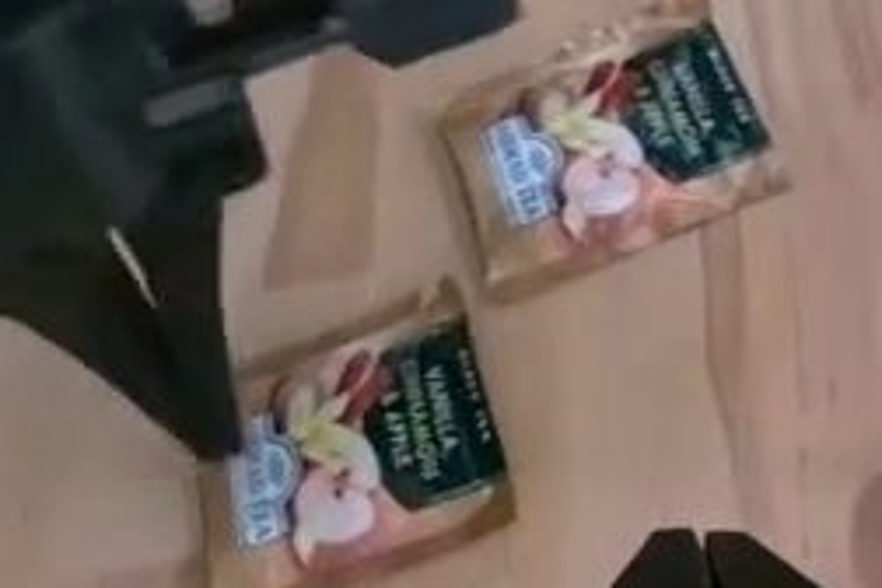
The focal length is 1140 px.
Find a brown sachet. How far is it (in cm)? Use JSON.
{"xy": [607, 138], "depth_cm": 28.2}
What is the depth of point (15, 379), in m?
0.31
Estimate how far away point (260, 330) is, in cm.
29.0
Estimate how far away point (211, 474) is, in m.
0.27
